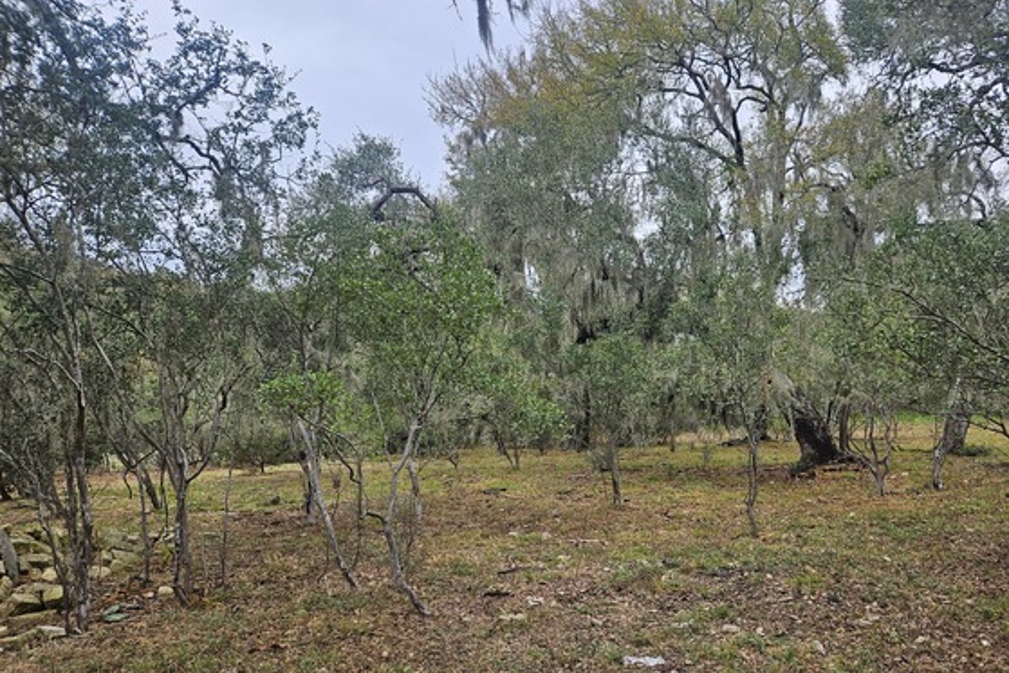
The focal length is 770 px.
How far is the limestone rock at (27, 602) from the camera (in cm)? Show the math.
Edge pixels: (5, 606), (43, 601)
Physical size ≈ 27.4 cm
Size in the image = √((43 - 5)² + (606 - 601)²) = 38 px
Distance from the camera = focal length · physical size / size in the image = 770 · 27.4 / 38 = 555.2 cm
